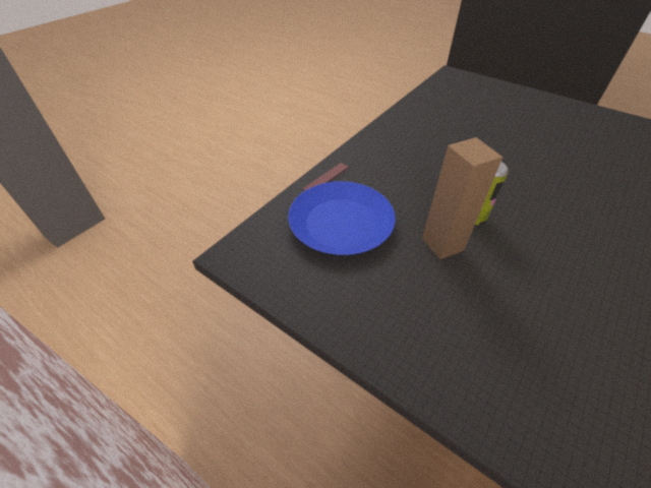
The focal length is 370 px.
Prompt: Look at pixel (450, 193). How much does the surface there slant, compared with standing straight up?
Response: 0°

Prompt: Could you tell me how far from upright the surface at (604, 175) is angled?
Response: 90°

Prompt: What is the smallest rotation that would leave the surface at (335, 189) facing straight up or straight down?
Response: 33°

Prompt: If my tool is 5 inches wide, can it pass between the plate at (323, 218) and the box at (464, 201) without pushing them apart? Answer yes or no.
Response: no

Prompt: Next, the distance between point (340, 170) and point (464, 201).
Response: 14 inches

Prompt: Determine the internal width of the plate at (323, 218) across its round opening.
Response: 9 inches

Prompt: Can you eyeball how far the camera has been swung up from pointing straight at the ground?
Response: 42°

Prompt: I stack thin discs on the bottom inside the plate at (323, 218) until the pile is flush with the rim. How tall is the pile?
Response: 1 inch

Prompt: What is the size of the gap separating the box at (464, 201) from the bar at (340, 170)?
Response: 10 inches

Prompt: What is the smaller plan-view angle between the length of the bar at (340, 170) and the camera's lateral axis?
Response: 48°

